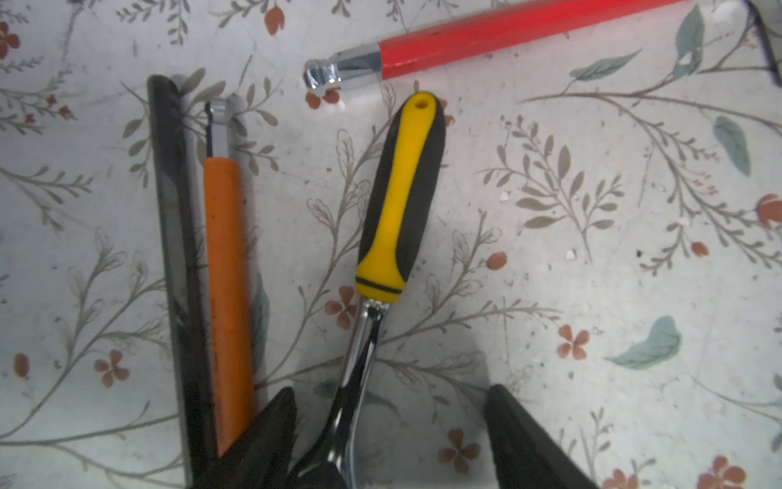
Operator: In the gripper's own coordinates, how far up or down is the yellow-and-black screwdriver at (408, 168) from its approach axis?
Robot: 6.9 cm up
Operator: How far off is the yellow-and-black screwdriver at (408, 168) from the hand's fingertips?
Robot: 7.4 cm
